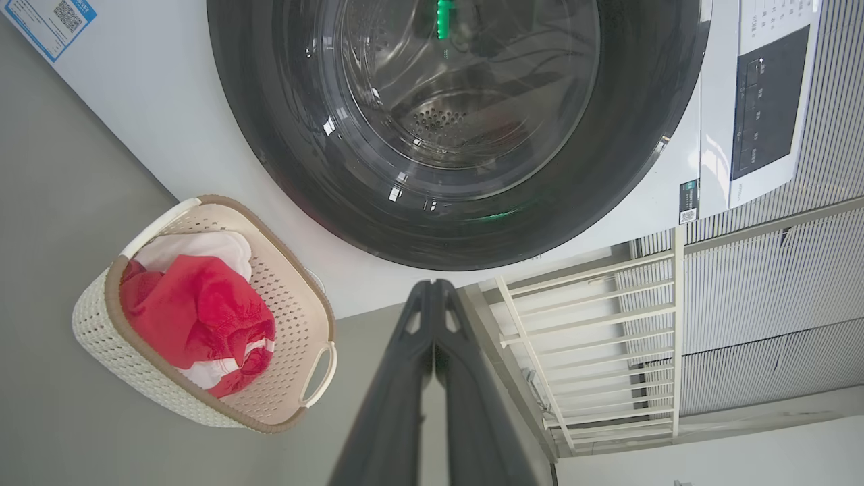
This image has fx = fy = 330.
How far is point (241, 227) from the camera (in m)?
0.460
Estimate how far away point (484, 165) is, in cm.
43.9
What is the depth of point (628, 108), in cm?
33.9
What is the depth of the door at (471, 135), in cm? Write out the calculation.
True size ≈ 47.8 cm
Opposite edges: (244, 135), (673, 135)
Size in pixels = 673 - 244 = 429 px
Depth = focal length × true size / size in pixels = 330 × 47.8 / 429 = 36.8 cm
